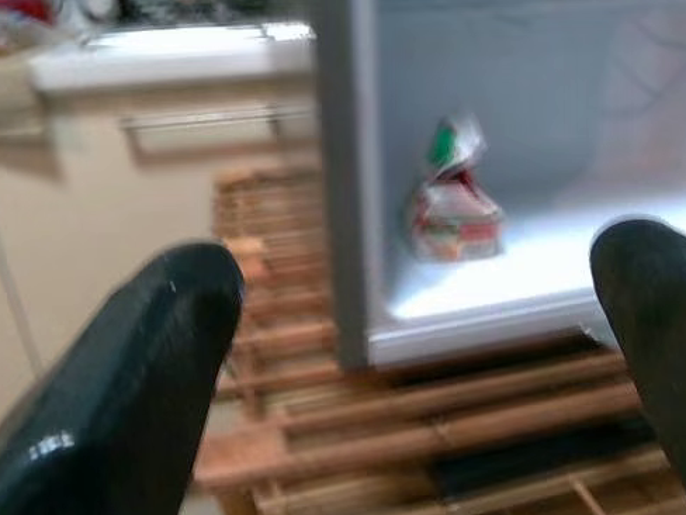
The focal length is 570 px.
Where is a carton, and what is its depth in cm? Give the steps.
Location: (454, 204)
Edges: (436, 130), (465, 260)
Apparent span = √((465 − 436)² + (260 − 130)²) = 133 px
Real span ≈ 10.2 cm
Distance from the camera = focal length × real span ÷ apparent span = 570 × 10.2 ÷ 133 = 43.7 cm
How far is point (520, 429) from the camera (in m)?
0.365
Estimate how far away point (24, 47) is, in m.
0.725
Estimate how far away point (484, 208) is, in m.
0.424
